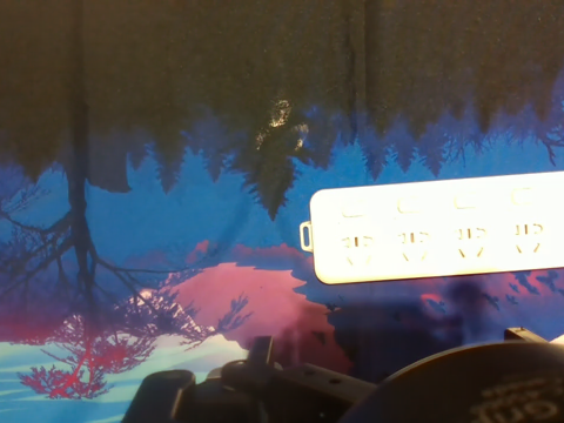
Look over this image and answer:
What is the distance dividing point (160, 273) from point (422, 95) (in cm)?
25.3

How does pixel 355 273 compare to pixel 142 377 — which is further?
pixel 142 377

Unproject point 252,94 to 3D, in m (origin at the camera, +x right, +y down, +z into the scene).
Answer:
(-0.024, -0.093, 0.424)

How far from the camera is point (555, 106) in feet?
1.372

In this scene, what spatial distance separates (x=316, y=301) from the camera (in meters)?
0.426

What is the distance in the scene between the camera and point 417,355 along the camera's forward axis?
424 millimetres

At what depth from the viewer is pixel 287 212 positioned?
425mm

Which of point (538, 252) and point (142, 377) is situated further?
point (142, 377)

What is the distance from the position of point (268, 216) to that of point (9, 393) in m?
0.253

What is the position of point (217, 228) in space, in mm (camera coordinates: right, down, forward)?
(-51, 14, 427)

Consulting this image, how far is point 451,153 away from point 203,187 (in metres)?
0.200

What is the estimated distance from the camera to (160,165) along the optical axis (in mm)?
428

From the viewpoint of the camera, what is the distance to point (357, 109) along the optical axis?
0.422 meters

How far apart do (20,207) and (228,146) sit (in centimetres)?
17.3

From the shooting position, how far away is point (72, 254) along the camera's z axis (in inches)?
17.02

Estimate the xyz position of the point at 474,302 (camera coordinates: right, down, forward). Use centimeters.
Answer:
(15.4, 7.3, 42.3)

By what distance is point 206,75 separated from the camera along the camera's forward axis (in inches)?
16.73

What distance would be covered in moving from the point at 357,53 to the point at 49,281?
30.6cm

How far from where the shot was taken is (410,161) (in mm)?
422

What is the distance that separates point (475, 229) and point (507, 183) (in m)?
0.042
